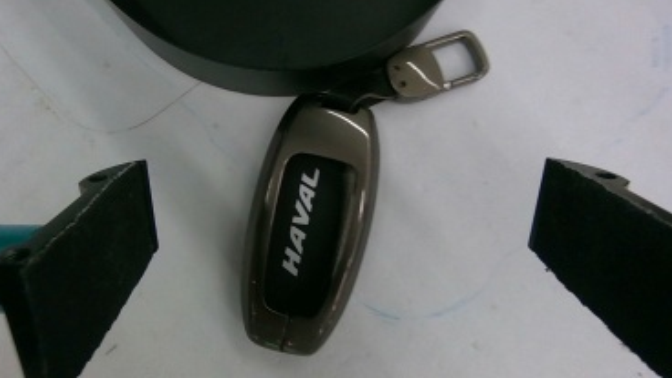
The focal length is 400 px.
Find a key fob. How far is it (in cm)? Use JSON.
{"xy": [316, 187], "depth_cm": 13.9}
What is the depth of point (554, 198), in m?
0.084
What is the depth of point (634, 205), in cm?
6.6
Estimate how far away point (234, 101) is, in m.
0.156
